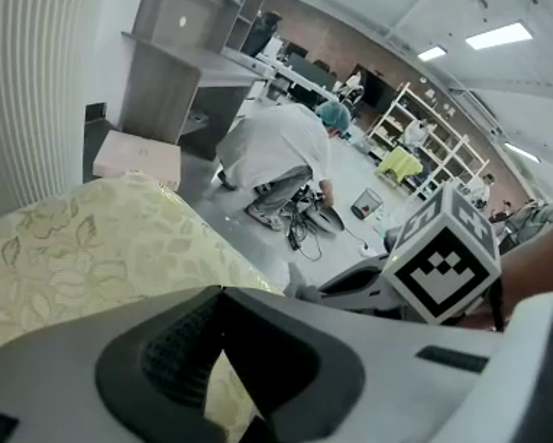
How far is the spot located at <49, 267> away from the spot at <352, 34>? roughly 6.22 m
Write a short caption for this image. Gripper view of a busy workroom
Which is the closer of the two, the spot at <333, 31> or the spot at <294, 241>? the spot at <294, 241>
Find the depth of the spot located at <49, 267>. roughly 0.10 m
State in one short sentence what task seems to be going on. A gripper is being held over a patterned, cloth-like surface, but the exact task isn't clear.
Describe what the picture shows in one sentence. A tilted, wide-angle view past a gripper's dark jaws shows a pale yellow floral-patterned surface, a cube with a black-and-white marker, and a person in white bending down over items on the floor of a large room with desks and shelves.
